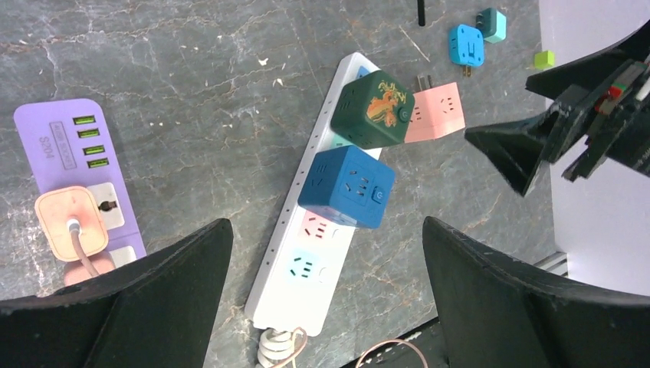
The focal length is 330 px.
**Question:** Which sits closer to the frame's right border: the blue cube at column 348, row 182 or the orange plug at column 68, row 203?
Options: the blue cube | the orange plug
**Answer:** the blue cube

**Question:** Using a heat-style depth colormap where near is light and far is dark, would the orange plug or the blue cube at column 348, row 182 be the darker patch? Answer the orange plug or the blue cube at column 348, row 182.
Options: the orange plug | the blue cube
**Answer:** the blue cube

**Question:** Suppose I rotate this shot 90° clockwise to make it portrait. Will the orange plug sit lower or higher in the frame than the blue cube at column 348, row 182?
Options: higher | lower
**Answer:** higher

